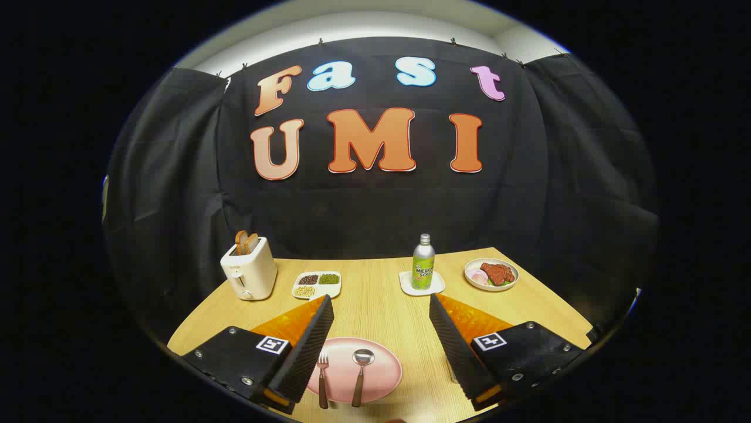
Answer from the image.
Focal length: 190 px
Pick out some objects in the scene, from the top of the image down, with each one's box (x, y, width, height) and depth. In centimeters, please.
- orange letter: [327, 108, 89, 65], 68.4 cm
- orange letter: [449, 113, 33, 60], 72.0 cm
- orange letter: [250, 119, 54, 61], 69.3 cm
- green bottle: [411, 234, 24, 56], 48.8 cm
- white toaster: [220, 237, 58, 63], 41.7 cm
- white divided plate: [292, 271, 51, 29], 51.4 cm
- white divided plate: [399, 271, 46, 25], 53.7 cm
- spoon: [351, 349, 24, 58], 28.4 cm

